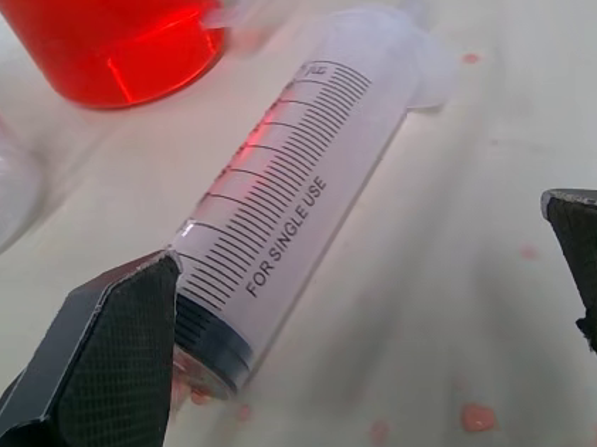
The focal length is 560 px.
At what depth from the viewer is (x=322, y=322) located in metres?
0.147

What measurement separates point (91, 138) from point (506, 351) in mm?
161

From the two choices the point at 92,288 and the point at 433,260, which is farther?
the point at 433,260

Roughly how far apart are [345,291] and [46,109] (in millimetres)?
150

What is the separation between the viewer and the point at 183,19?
20.5cm

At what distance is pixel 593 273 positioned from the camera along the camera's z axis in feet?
0.281

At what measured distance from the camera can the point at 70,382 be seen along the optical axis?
0.207 feet

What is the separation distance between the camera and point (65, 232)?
183 mm

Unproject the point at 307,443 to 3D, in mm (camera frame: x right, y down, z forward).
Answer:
(2, 51, 129)

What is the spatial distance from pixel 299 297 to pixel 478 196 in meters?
0.060

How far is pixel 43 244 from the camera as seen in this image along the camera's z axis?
0.595 feet

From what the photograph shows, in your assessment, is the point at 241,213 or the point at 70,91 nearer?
the point at 241,213

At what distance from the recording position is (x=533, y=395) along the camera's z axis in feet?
0.413

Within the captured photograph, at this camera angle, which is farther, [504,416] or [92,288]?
[504,416]

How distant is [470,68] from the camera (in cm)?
19.5

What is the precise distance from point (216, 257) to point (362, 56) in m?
0.084

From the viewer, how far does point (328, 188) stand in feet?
0.525

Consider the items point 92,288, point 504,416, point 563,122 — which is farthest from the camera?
point 563,122

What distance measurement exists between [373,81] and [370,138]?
1.9cm

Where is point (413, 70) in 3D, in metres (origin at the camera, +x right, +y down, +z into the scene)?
(0.039, -0.051, 0.188)

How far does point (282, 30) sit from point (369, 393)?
0.507ft

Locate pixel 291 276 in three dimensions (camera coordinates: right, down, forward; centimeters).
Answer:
(-0.2, 1.4, 15.0)

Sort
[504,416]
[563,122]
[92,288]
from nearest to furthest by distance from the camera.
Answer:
[92,288], [504,416], [563,122]
